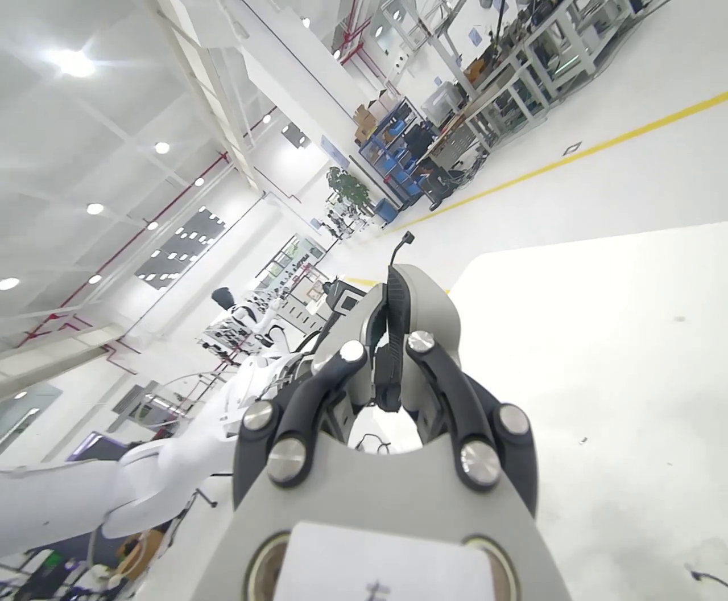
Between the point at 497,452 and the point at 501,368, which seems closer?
the point at 497,452

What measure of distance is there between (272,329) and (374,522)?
132.76 inches

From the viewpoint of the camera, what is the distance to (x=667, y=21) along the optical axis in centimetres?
235.9

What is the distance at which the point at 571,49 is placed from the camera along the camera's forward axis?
9.468 ft

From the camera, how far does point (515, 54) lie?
3.08 meters

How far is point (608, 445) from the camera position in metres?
0.31

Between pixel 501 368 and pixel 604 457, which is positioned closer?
pixel 604 457

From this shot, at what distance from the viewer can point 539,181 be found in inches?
89.55

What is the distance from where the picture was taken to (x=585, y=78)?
2.87 meters

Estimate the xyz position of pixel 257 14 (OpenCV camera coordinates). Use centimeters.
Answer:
(-206.7, -428.2, 406.8)

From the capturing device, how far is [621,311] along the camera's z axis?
1.317 ft

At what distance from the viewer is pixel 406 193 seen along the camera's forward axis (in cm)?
518.1

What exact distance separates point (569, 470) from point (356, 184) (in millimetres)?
5826

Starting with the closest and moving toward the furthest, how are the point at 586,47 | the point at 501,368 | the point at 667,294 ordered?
the point at 667,294 → the point at 501,368 → the point at 586,47

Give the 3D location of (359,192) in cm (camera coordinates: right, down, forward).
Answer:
(-58.4, -197.1, 564.2)

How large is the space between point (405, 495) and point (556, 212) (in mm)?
2232

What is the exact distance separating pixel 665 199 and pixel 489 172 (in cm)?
230.9

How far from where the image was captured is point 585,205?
5.417ft

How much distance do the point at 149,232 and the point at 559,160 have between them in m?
8.04

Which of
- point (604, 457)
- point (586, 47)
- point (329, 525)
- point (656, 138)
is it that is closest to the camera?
point (329, 525)

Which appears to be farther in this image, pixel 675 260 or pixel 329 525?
pixel 675 260

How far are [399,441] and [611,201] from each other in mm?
1843

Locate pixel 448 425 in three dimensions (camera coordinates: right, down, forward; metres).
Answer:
(0.017, 0.039, 0.069)
